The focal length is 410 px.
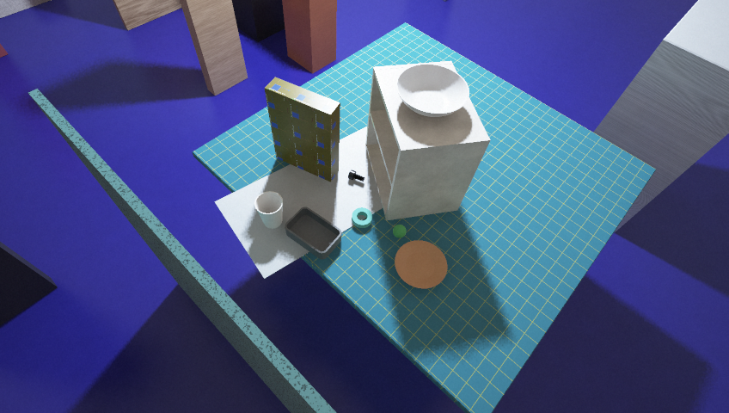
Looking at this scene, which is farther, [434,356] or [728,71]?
[728,71]

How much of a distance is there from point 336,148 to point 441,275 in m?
0.479

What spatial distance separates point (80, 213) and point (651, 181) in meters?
2.582

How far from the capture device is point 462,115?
1064 millimetres

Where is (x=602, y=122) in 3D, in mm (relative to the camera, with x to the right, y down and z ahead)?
(1026, -362, 1775)

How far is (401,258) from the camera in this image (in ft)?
3.851

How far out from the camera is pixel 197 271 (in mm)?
696

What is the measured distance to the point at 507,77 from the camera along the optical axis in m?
2.695

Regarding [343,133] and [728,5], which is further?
[728,5]

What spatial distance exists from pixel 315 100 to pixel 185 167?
1.293 meters

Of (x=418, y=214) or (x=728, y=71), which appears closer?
(x=418, y=214)

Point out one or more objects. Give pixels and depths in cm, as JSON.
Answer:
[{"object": "cup", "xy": [270, 206], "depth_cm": 120.7}, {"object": "bowl", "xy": [431, 89], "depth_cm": 110.3}, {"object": "box", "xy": [304, 128], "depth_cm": 116.6}, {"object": "plate", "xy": [420, 264], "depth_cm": 117.5}]

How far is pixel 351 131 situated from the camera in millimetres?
1448

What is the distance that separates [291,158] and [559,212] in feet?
2.859

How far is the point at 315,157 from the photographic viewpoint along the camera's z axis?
4.091ft

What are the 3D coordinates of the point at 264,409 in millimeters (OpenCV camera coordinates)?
(-372, 756, 1529)

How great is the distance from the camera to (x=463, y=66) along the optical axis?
5.541 feet

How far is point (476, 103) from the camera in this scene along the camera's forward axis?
1.570 metres
